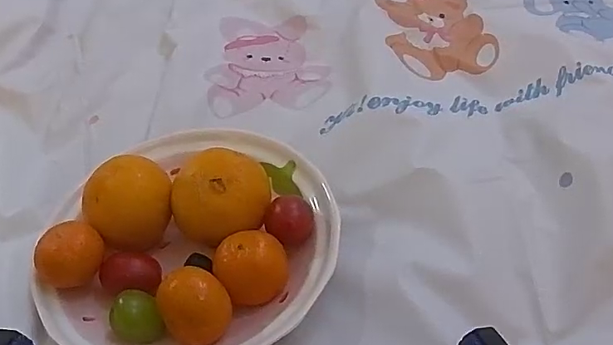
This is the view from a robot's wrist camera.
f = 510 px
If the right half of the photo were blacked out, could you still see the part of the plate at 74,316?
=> yes
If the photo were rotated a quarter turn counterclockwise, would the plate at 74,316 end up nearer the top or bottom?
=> bottom
